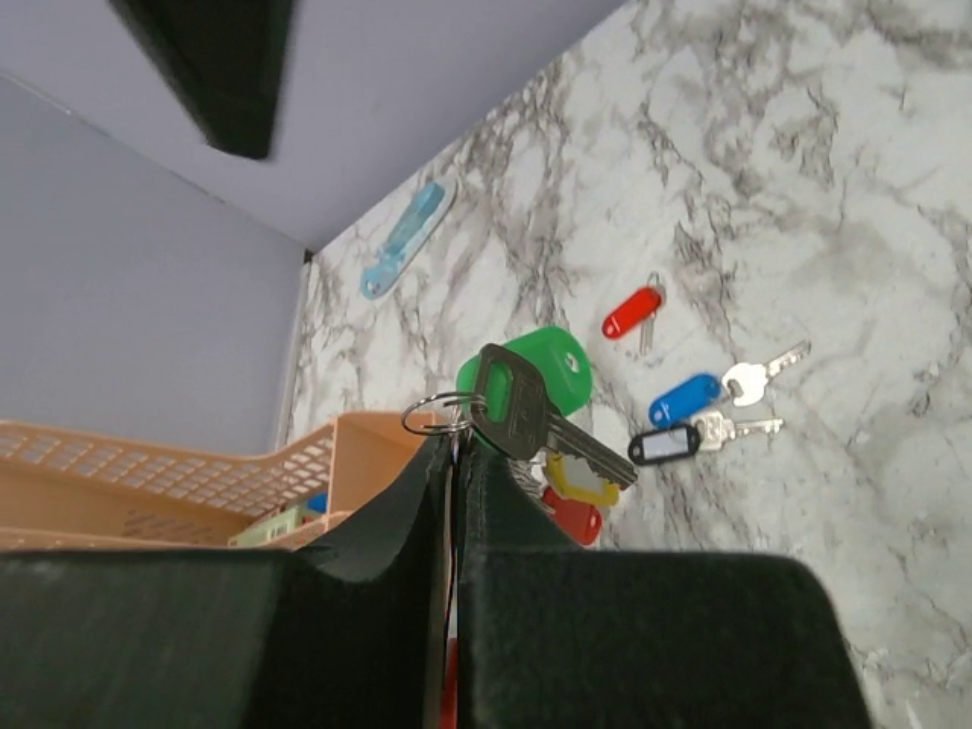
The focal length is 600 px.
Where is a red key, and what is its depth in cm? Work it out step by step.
Pixel: (646, 299)
Endpoints: (603, 332), (659, 292)
Size in the image = √((659 − 603)² + (332 − 292)²) = 69 px
Real size ≈ 4.8 cm
Depth = focal length × real size ÷ size in the image = 600 × 4.8 ÷ 69 = 41.7 cm
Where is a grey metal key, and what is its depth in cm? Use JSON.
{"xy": [532, 426], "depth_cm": 12.8}
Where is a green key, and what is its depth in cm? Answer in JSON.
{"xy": [549, 348], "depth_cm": 14.9}
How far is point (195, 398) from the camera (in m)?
0.67
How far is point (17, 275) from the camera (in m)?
0.58
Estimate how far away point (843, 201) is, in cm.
35.2
